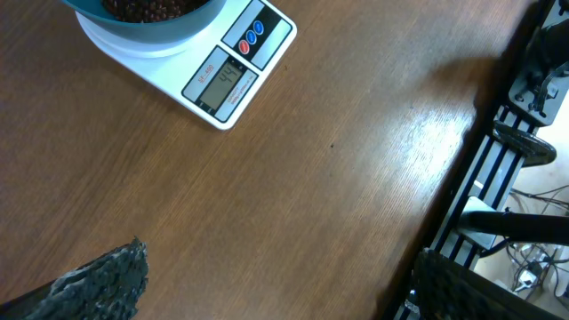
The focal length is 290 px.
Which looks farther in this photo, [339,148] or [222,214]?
[339,148]

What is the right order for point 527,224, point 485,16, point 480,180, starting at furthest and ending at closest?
point 485,16, point 480,180, point 527,224

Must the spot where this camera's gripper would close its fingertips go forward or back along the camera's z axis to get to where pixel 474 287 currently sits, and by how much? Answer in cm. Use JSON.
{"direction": "back", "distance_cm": 2.5}

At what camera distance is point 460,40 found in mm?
387

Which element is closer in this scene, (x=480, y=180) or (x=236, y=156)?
(x=236, y=156)

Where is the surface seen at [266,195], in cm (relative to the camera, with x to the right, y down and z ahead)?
(-2.1, 3.9, 32.3)

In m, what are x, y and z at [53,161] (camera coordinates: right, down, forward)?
(-0.239, 0.001, 0.295)

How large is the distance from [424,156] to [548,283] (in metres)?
0.218

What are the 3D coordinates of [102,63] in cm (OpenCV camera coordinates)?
(-20.0, -10.6, 31.4)

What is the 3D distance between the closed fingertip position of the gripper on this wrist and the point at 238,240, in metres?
0.229

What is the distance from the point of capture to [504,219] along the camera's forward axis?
0.286m

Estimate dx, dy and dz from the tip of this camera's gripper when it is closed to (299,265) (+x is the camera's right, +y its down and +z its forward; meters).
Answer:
(0.016, 0.083, 0.224)

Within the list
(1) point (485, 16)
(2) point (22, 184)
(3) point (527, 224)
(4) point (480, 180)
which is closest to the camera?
(3) point (527, 224)

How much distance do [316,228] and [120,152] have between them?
0.229m

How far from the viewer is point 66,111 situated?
302 mm

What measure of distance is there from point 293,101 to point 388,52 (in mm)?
142

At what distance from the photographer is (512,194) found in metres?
0.370

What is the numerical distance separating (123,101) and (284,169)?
0.192 meters

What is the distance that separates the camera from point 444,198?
0.354 meters

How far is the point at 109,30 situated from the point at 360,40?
0.904 feet

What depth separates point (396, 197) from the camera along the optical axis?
0.346 m

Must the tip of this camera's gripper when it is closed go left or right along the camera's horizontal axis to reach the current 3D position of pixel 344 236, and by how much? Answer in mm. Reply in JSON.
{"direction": "right", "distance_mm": 69}

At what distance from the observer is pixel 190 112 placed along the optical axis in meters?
0.322

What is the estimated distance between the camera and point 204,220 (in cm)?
31.0

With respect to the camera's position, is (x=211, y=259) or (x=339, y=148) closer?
(x=211, y=259)

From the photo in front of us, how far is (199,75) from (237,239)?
0.181 meters

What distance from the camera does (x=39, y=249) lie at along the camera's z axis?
283mm
